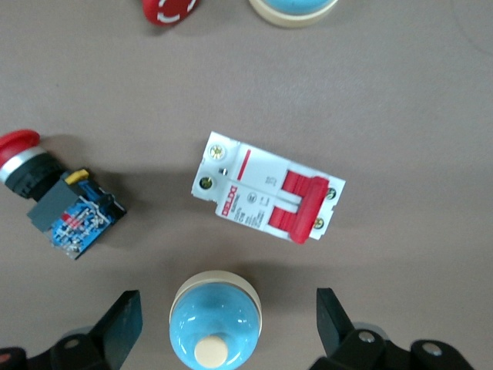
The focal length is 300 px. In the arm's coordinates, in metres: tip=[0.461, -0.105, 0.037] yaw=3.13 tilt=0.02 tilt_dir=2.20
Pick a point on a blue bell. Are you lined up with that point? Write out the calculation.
Blue bell: pixel (214, 324)
Where the gripper would land: (231, 263)
Gap right in the picture ≈ -0.010 m
Gap up in the picture ≈ -0.025 m
Picture right, in the arm's axes = (cos(yaw), sin(yaw)) = (cos(3.13), sin(3.13)) = (-1.000, 0.012)
Picture up, in the arm's axes = (-sin(yaw), cos(yaw)) = (-0.012, -1.000)
Move = gap right * picture right + gap up * picture up = -0.010 * (-1.000, 0.012) + (-0.025) * (-0.012, -1.000) = (0.010, 0.025) m
Target = tip + move = (0.461, -0.105) + (0.010, 0.025) = (0.471, -0.080) m
Length of the move = sqrt(0.010^2 + 0.025^2) = 0.027 m
Lined up (within 0.02 m)? 0.027 >= 0.02, so no
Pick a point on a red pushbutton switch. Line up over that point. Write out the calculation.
Red pushbutton switch: pixel (54, 200)
Where the gripper would land: (231, 263)
Gap right in the picture ≈ -0.101 m
Gap up in the picture ≈ 0.051 m
Picture right, in the arm's axes = (cos(yaw), sin(yaw)) = (cos(3.13), sin(3.13)) = (-1.000, 0.012)
Picture up, in the arm's axes = (-sin(yaw), cos(yaw)) = (-0.012, -1.000)
Move = gap right * picture right + gap up * picture up = -0.101 * (-1.000, 0.012) + 0.051 * (-0.012, -1.000) = (0.100, -0.052) m
Target = tip + move = (0.461, -0.105) + (0.100, -0.052) = (0.561, -0.157) m
Length of the move = sqrt(0.100^2 + (-0.052)^2) = 0.113 m
Lined up before the move (within 0.02 m)? 0.113 >= 0.02, so no
